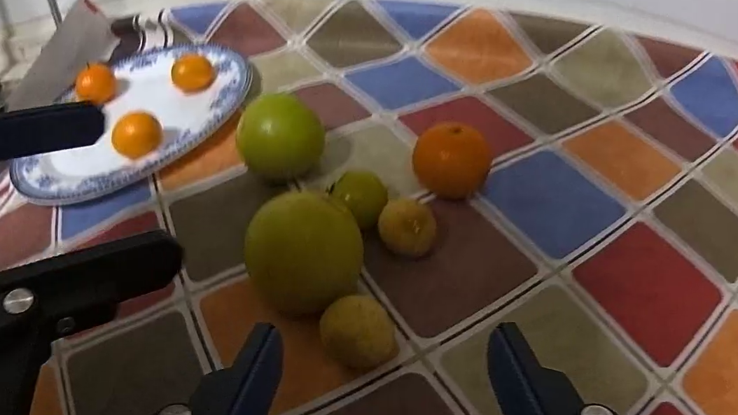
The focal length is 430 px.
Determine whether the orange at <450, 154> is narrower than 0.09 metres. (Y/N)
Y.
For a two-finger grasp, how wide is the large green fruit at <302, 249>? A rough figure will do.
About 0.05 metres.
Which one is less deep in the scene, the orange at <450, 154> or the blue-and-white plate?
The orange.
